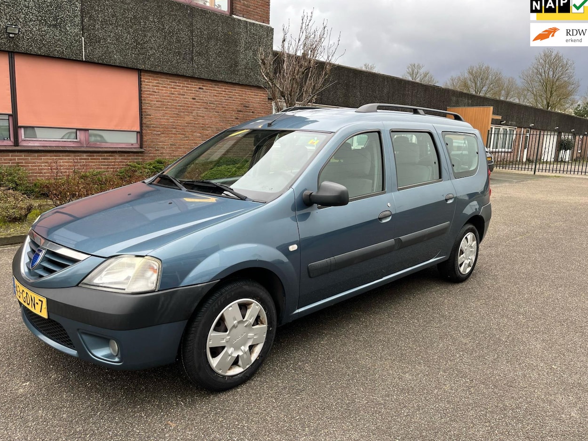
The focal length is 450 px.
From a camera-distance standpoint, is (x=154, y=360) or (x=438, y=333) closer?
(x=154, y=360)

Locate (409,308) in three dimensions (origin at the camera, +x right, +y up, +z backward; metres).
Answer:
(1.08, -0.82, -4.23)

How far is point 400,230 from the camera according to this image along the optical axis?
12.7 feet

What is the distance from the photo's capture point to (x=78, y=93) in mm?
9376

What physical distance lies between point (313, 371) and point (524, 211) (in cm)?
887

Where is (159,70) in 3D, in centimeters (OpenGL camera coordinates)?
(-313, 350, -1053)

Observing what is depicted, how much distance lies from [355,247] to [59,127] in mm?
8120

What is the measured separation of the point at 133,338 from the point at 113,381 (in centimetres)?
66

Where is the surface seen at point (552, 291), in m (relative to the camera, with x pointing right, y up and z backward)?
(2.77, -0.76, -4.82)

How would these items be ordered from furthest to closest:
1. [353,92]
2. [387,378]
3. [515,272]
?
[353,92] → [515,272] → [387,378]

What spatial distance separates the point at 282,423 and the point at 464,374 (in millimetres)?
1355

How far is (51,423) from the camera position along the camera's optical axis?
2.42 m

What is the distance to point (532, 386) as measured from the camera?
2959 mm

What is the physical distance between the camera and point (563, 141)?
118 feet

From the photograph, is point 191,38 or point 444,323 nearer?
point 444,323

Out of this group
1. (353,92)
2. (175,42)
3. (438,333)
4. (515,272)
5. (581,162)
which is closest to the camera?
(438,333)

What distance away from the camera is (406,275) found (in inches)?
164

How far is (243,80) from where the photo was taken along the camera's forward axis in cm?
1216

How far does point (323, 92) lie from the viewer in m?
15.5

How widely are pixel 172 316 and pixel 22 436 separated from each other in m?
0.95

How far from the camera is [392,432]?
2454 millimetres

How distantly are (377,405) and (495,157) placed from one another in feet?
92.6
